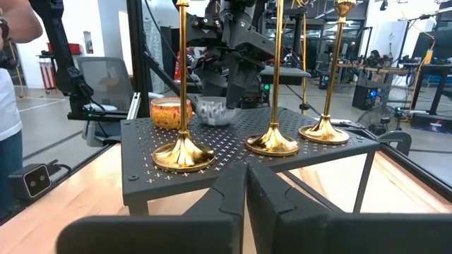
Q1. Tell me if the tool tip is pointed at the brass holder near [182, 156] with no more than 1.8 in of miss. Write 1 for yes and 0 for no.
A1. 0

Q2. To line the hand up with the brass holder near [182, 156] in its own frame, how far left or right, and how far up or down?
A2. left by 2.0 in, down by 1.9 in

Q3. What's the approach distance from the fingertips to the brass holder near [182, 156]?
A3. roughly 4.2 in

